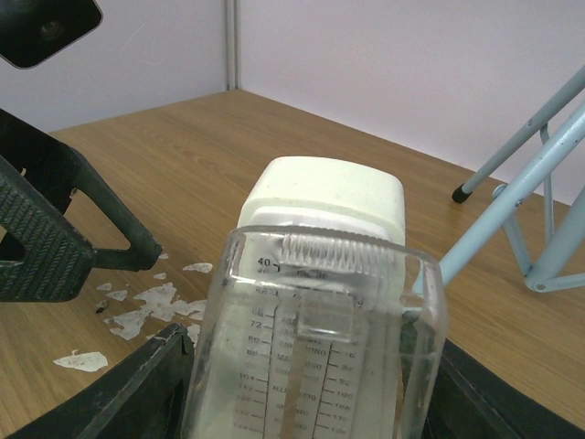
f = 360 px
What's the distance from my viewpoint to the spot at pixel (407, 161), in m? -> 0.568 meters
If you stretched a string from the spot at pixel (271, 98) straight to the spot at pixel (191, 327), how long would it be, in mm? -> 639 millimeters
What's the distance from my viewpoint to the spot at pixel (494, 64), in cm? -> 50.4 centimeters
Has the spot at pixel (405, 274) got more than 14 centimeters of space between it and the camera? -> No
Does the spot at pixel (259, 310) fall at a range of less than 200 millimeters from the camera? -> Yes
